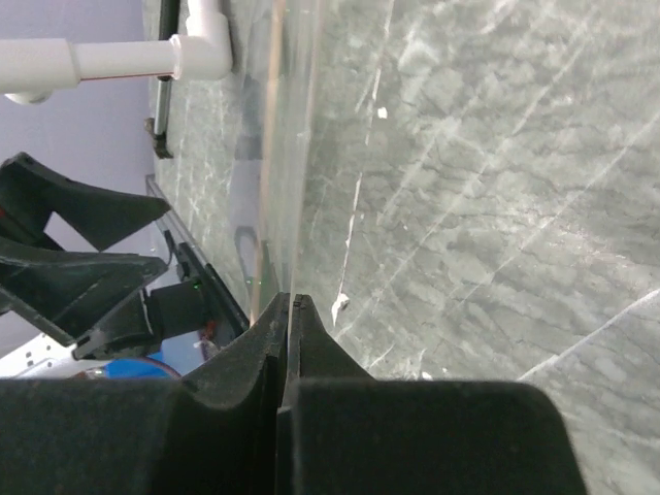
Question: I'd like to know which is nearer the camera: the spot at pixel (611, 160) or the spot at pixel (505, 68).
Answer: The spot at pixel (611, 160).

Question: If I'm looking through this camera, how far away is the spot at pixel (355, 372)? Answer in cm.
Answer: It's about 8.2 cm away.

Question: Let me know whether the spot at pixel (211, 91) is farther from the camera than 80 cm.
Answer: no

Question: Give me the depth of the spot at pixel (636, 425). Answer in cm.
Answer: Close to 15.8 cm.

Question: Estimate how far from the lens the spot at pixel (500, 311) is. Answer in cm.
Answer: Close to 19.6 cm.

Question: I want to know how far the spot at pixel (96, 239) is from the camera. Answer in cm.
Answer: Approximately 37.6 cm.

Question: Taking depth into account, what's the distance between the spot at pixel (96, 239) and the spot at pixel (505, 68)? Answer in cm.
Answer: It's about 34.3 cm.

